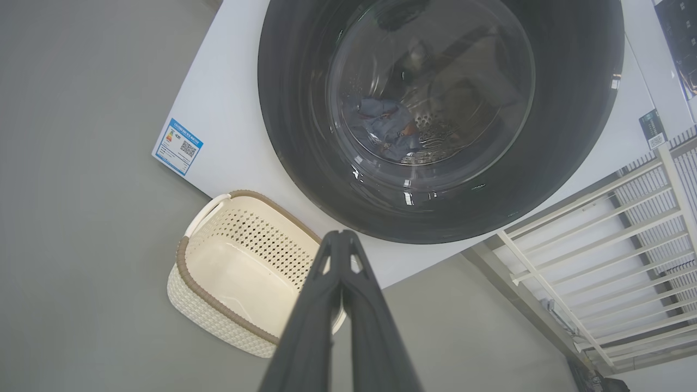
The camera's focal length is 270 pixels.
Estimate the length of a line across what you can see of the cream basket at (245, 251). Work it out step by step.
Actual size: about 23.0 cm
Endpoints: (211, 333), (268, 199)
Size in pixels = sqrt((268 - 211)^2 + (333 - 199)^2) = 146 px
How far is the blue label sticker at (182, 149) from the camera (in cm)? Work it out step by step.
Actual size: about 6.8 cm
Endpoints: (163, 136), (194, 158)
Size in pixels = sqrt((194 - 163)^2 + (158 - 136)^2) = 38 px
Distance = focal length * actual size / size in pixels = 270 * 6.8 / 38 = 48.3 cm
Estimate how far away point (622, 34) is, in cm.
26.6
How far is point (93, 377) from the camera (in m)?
0.294
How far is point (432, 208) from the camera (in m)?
0.444
